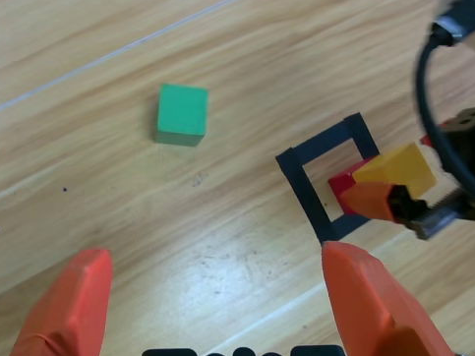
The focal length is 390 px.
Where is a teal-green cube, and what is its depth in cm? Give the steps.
Location: (182, 111)
Edges: (179, 145), (185, 86)
Size in pixels = √((185 − 179)² + (145 − 86)²) = 59 px
Physical size ≈ 5.0 cm
Depth = focal length × physical size / size in pixels = 390 × 5.0 / 59 = 33.1 cm
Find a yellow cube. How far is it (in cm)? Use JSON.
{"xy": [403, 165], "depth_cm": 31.0}
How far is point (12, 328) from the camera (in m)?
0.337
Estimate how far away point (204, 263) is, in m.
0.364
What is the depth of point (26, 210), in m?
0.340
